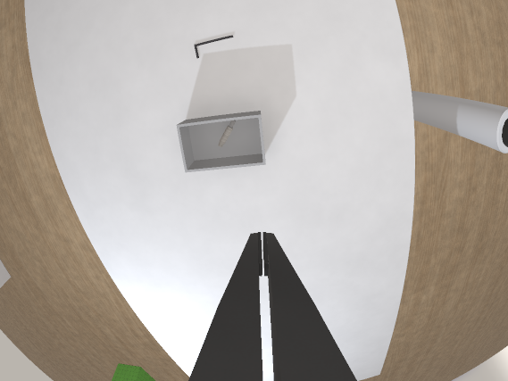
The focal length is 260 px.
**how far do the fingers have to go forward to get to the hex key at pixel (209, 41)**
23 cm.

**Distance the end effector must still advance to draw level with the plug at pixel (226, 134)?**
22 cm.

**How far from the camera would you say the tray at pixel (209, 136) is?**
35 cm.

**If the gripper were to line up with the plug at pixel (226, 134), would it shift left or right?**
Left.

